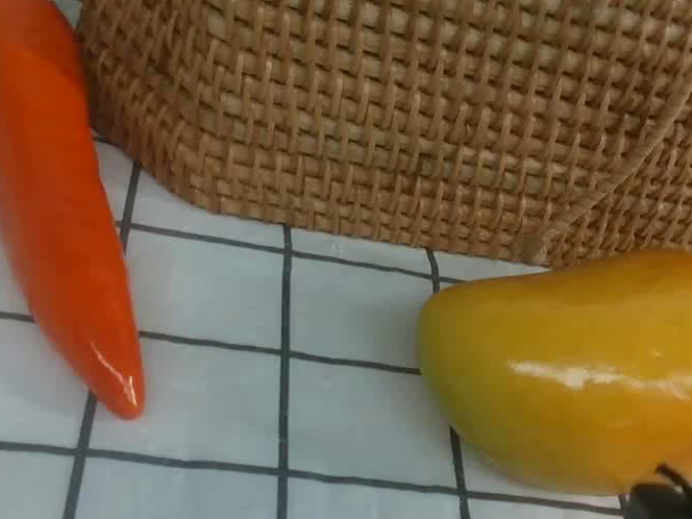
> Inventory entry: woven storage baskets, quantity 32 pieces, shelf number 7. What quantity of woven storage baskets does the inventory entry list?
The entry lists 32 pieces.
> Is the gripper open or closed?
Can't tell from this view
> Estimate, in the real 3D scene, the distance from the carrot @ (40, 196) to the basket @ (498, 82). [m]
0.132
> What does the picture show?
It shows a close-up of a tan woven item on a white surface with a dark grid, with a long orange-red item on the left and a rounded yellow item on the right.
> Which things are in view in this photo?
A woven basket, a shiny orange-red pepper or carrot shape, a yellow mango-like fruit, part of a dark object and a white cloth with dark grid lines are in view.
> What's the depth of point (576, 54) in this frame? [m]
0.260
